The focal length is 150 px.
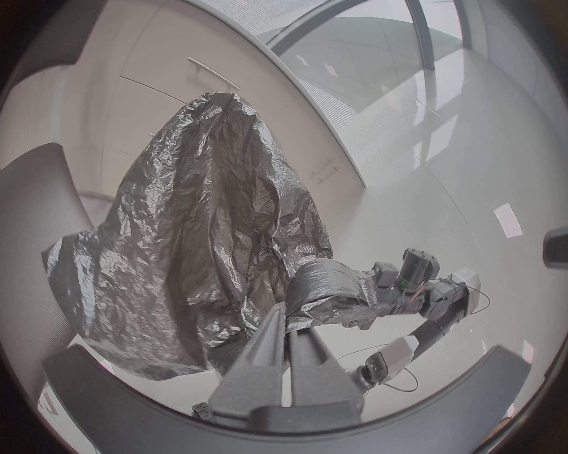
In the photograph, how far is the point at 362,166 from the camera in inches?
38.00

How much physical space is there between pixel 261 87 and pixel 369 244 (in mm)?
947

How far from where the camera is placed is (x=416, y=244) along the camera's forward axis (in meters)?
0.686

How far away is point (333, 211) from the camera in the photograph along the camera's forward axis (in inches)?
42.20

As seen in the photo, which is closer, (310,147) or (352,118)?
(310,147)

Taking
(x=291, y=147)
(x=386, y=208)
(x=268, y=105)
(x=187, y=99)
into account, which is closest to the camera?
(x=187, y=99)

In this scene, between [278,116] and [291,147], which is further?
[291,147]

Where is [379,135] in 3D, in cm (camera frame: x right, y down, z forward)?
(69.1, -66.5, 89.2)

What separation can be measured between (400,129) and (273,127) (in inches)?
38.71

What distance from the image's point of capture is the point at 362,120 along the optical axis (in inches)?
38.19

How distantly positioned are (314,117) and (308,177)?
310 millimetres

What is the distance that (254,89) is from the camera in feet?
1.081

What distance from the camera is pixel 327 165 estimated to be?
0.693m

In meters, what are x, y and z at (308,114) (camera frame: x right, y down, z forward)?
(0.083, -0.385, 0.443)

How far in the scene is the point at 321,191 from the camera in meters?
0.880

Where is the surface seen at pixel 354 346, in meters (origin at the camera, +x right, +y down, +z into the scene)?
(0.468, 0.795, 0.804)

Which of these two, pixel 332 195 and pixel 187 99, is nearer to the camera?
pixel 187 99

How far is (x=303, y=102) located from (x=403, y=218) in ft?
2.662

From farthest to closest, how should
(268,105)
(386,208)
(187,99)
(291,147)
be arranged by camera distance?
(386,208)
(291,147)
(268,105)
(187,99)

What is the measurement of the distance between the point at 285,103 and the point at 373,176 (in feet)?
2.603

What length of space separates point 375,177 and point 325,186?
1.289 feet

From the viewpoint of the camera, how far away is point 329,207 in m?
1.076

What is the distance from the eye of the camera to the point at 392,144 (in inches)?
32.82
